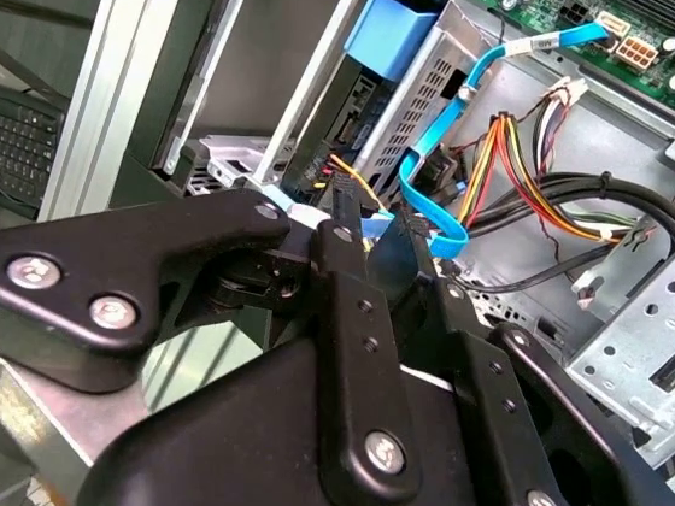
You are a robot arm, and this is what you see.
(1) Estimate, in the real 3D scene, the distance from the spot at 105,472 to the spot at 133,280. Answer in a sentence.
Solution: The direct distance between the spot at 105,472 and the spot at 133,280 works out to 2.9cm.
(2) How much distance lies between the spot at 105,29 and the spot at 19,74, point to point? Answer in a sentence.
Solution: distance from the spot at 105,29 to the spot at 19,74 is roughly 33.9cm
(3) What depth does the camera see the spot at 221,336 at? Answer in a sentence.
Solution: The spot at 221,336 lies at roughly 47.4cm from the camera.
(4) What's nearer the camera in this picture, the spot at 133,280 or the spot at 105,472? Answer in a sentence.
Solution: For the spot at 133,280 versus the spot at 105,472, closer to the camera is the spot at 105,472.
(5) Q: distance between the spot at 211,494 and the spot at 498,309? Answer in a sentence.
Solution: A straight line from the spot at 211,494 to the spot at 498,309 would be 28.6cm long.
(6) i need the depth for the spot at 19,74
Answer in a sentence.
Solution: Measured from the camera, the spot at 19,74 is 69.4cm away.
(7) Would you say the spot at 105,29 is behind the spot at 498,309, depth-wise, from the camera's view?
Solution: yes
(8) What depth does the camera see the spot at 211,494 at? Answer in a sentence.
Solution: The depth of the spot at 211,494 is 5.4cm.
